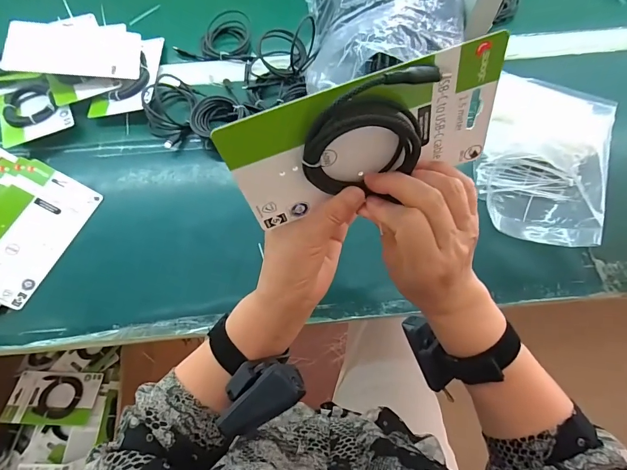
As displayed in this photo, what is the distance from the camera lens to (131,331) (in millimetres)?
456

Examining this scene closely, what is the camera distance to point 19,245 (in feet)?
1.57

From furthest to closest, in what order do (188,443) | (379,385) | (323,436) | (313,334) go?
(313,334), (379,385), (323,436), (188,443)

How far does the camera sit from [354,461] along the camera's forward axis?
12.35 inches

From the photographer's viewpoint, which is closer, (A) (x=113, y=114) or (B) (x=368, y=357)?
(A) (x=113, y=114)

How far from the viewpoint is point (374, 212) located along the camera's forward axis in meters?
0.26

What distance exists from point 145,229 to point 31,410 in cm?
53.7

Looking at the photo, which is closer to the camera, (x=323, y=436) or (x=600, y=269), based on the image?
(x=323, y=436)

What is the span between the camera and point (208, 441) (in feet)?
1.01

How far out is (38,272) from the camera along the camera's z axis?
18.99 inches

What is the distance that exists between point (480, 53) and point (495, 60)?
0.01 meters

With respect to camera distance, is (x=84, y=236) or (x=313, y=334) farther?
(x=313, y=334)

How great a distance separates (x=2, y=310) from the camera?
18.37 inches

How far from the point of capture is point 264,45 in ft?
1.92

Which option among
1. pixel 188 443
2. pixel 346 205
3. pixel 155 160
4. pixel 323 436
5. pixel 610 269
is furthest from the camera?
pixel 155 160

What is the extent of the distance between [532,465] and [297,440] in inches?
7.95

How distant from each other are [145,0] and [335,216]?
711 mm

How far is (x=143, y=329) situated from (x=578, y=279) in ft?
1.81

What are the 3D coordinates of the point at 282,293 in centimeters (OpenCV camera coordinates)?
(-2.4, 4.5, 28.0)

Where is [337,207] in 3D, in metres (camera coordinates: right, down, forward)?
(0.017, -0.020, 0.264)

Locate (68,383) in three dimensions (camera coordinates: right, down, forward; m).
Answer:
(-0.512, 0.310, 0.757)

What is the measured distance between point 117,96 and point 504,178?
60.1 cm

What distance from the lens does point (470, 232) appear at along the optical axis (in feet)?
0.83
